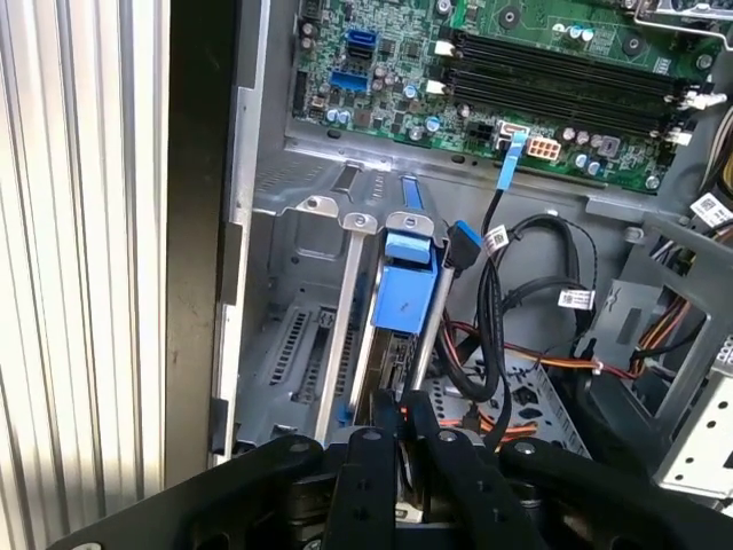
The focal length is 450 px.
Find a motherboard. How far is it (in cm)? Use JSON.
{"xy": [449, 75], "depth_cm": 26.4}
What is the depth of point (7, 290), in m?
0.376
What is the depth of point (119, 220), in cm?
34.4
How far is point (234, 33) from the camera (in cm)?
13.3
